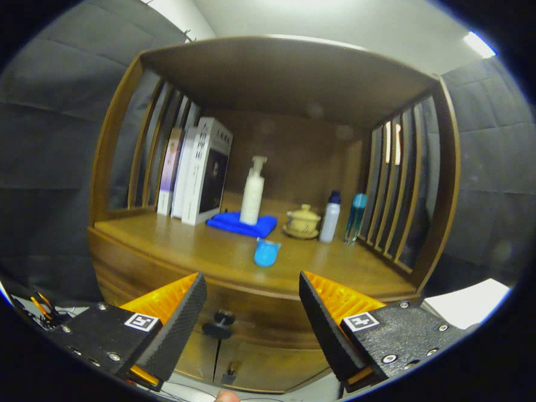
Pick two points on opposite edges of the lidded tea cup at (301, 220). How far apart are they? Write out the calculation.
True size ≈ 7.4 cm
Edges: (286, 219), (318, 223)
Apparent size = √((318 − 286)² + (223 − 219)²) = 32 px
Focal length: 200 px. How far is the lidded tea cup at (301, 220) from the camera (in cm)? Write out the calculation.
Depth = focal length × true size / apparent size = 200 × 7.4 / 32 = 46.2 cm
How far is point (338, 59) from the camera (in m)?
0.214
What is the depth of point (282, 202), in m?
0.545
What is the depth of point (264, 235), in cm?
40.1
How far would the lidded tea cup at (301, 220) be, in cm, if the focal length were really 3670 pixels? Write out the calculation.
Depth = focal length × true size / apparent size = 3670 × 7.4 / 32 = 848.7 cm
